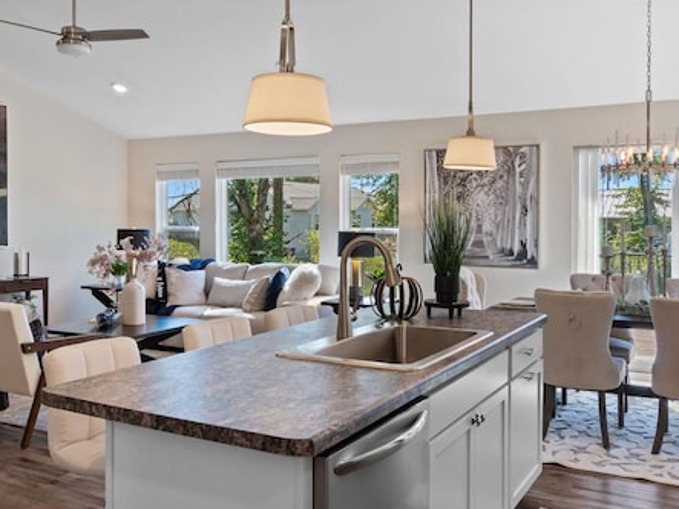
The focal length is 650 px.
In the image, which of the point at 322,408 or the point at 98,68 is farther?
the point at 98,68

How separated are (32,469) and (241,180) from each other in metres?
4.85

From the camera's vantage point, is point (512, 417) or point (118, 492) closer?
point (118, 492)

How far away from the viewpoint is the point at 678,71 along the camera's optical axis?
16.4 ft

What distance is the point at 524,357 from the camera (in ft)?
9.13

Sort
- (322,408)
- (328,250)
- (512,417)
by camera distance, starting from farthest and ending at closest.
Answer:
1. (328,250)
2. (512,417)
3. (322,408)

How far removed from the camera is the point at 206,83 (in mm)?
6455

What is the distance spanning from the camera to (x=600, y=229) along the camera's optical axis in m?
5.89

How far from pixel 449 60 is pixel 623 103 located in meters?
1.62

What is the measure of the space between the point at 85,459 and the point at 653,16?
432 centimetres

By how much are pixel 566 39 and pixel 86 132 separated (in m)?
5.76

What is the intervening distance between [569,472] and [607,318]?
91 centimetres

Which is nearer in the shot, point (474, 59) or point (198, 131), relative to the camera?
point (474, 59)

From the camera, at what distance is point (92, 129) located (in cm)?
809

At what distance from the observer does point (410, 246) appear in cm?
679

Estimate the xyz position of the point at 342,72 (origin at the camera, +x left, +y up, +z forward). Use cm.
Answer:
(-3, 165, 587)

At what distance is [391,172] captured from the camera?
22.7ft

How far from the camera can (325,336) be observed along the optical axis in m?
2.54

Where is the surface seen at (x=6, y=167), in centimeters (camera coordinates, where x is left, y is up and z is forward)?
(357, 93, 711)

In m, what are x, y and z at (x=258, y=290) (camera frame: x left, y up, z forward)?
(0.81, -0.36, 6.60)

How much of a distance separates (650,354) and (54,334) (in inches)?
189

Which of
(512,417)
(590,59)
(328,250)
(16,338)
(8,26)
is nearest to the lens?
(512,417)

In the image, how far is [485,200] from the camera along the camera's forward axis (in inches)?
248
